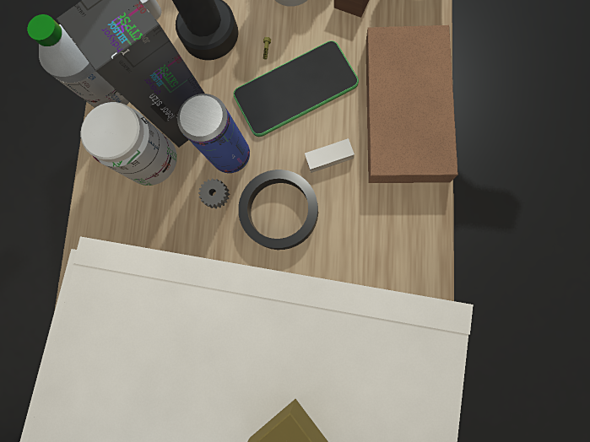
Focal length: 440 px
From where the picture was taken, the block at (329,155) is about five hundred fifty-nine millimetres away.
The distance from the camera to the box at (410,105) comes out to five hundred thirty-nine millimetres.
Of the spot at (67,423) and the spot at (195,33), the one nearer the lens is the spot at (67,423).
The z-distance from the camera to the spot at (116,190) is five hundred ninety-seven millimetres.
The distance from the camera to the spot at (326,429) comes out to two hundred twenty-two millimetres.
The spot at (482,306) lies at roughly one thousand one hundred three millimetres from the camera.
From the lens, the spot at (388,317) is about two hundred twenty-eight millimetres away.
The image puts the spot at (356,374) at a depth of two hundred twenty-five millimetres.
